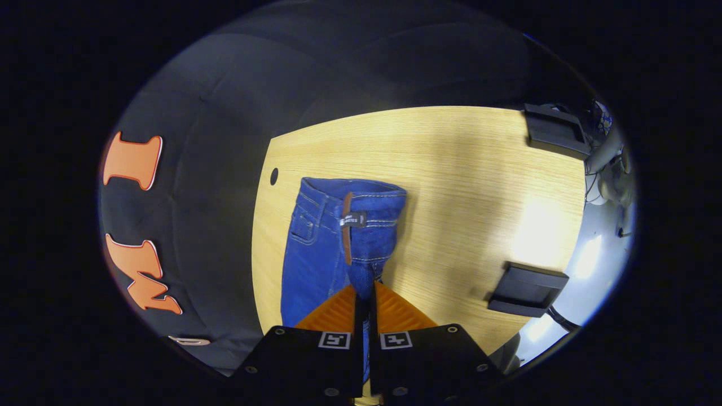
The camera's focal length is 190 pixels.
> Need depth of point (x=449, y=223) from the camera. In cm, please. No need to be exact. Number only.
17
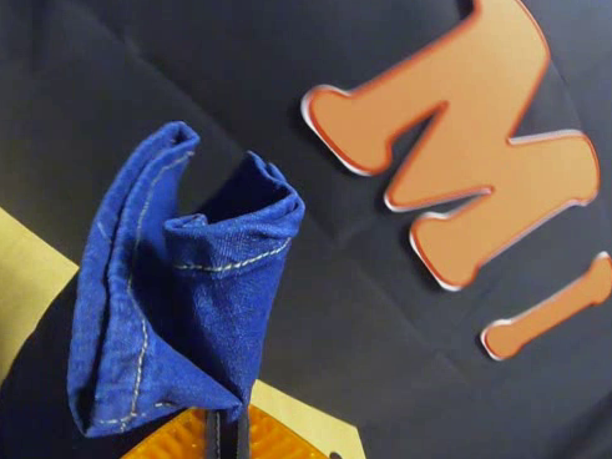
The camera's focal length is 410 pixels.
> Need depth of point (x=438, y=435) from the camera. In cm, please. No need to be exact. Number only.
77
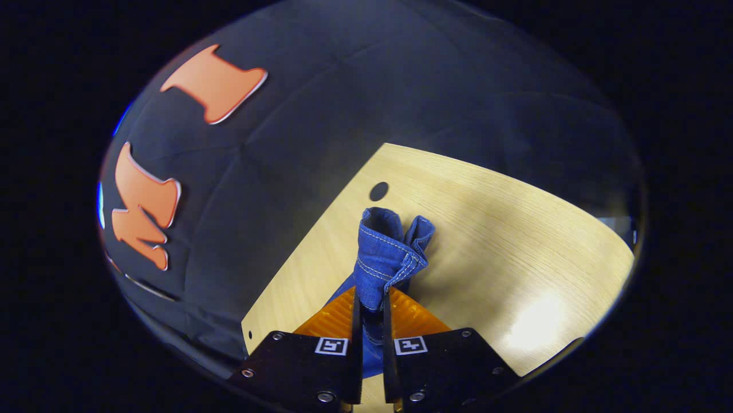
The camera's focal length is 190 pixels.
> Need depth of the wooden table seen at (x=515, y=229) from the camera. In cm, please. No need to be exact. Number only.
18
